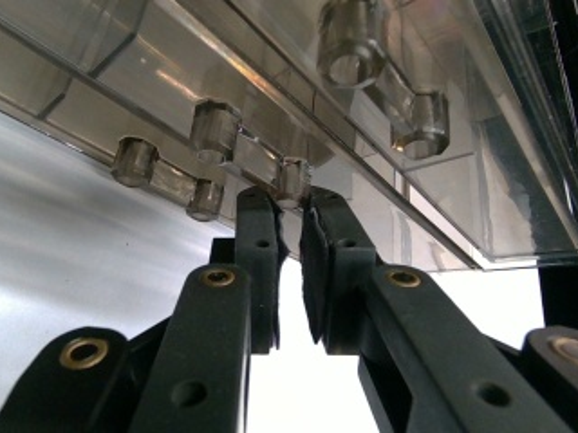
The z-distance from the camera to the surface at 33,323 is 9.4 centimeters.
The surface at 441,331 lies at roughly 6.2 centimeters from the camera.
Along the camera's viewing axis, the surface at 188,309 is 6.3 centimeters out.
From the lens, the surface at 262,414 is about 14.7 centimeters away.
